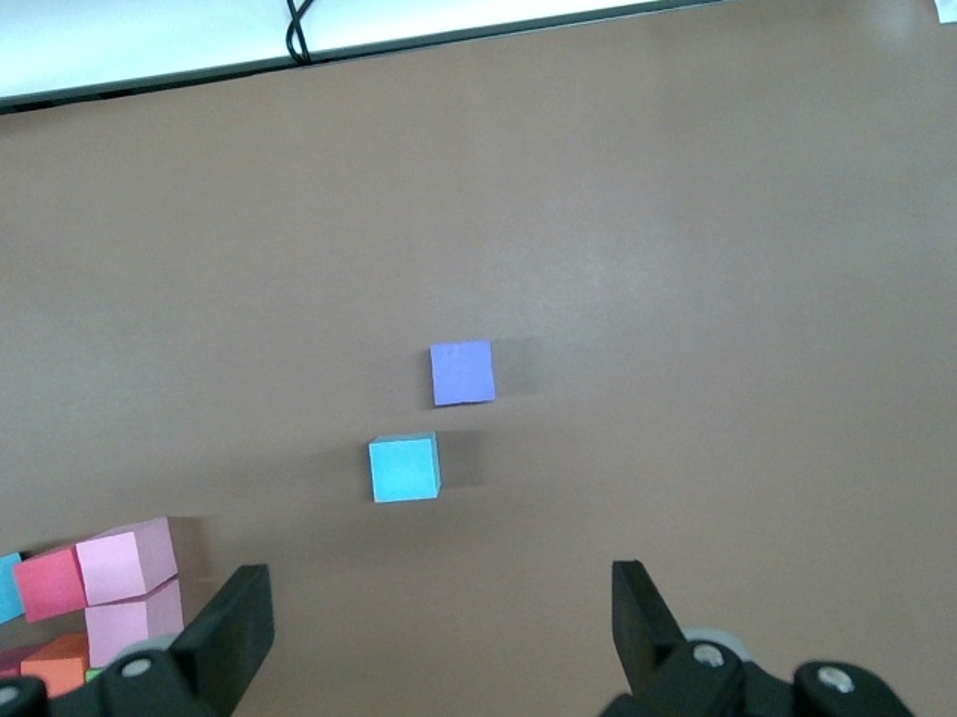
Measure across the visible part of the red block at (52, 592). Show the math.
Real size ≈ 6.0 cm
Opposite edges: (42, 555), (58, 614)
Apparent size = √((58 - 42)² + (614 - 555)²) = 61 px
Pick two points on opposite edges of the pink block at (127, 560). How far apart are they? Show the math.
Real size ≈ 6.9 cm
Opposite edges: (120, 527), (135, 596)
Apparent size = √((135 - 120)² + (596 - 527)²) = 71 px
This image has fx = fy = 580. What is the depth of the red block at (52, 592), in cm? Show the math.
Depth = focal length × real size / apparent size = 580 × 6.0 / 61 = 57.0 cm
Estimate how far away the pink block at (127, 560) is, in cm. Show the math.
Depth = focal length × real size / apparent size = 580 × 6.9 / 71 = 56.4 cm
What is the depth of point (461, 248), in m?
0.620
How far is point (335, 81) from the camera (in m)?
0.621
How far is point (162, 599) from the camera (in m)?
0.587
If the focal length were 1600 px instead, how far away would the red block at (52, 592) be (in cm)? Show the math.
Depth = focal length × real size / apparent size = 1600 × 6.0 / 61 = 157.4 cm
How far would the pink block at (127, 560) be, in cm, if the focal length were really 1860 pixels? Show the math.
Depth = focal length × real size / apparent size = 1860 × 6.9 / 71 = 180.8 cm
